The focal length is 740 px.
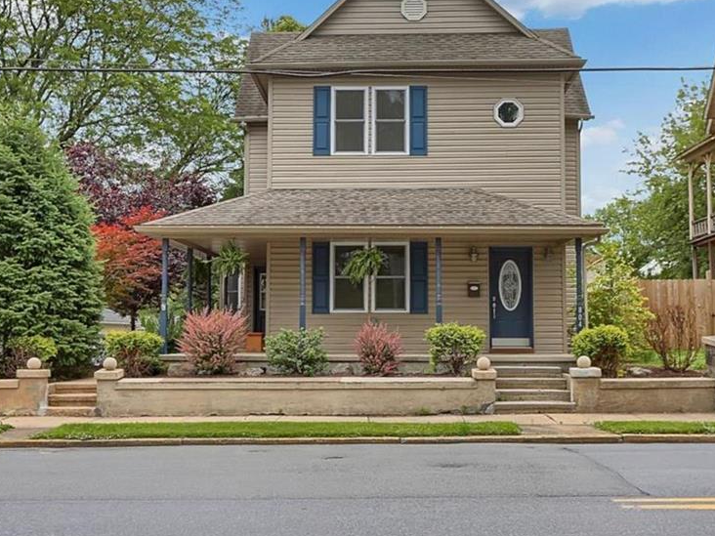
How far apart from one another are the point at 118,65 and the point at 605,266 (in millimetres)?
19009

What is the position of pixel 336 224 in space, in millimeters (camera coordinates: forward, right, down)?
(14045, -393, -832)

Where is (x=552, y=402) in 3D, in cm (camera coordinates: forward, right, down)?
(1271, 334, 230)

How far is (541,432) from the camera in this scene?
10.7 meters

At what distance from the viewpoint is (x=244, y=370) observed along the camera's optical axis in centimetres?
1415

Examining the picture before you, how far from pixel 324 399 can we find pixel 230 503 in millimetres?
5924

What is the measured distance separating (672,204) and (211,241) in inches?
1059

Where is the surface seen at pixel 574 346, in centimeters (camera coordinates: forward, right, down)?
(1348, 396, 142)

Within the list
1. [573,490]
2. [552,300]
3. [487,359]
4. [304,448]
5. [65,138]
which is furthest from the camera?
[65,138]

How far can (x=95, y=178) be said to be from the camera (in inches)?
983

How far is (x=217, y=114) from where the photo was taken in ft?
98.5

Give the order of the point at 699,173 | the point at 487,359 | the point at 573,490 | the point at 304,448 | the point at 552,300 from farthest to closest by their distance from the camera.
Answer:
the point at 699,173 > the point at 552,300 > the point at 487,359 > the point at 304,448 > the point at 573,490

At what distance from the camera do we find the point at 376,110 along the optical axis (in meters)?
16.4

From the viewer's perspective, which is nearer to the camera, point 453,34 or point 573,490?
point 573,490

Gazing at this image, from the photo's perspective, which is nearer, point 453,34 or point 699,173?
point 453,34

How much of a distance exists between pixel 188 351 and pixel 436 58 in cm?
809

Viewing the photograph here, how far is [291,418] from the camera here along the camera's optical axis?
12257 millimetres

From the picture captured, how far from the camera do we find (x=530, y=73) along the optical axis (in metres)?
16.0

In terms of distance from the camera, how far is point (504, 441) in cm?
1027

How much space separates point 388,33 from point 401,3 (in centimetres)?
77

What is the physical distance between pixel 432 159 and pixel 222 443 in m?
8.44

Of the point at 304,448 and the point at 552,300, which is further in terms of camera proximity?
the point at 552,300

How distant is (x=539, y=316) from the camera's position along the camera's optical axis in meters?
15.7
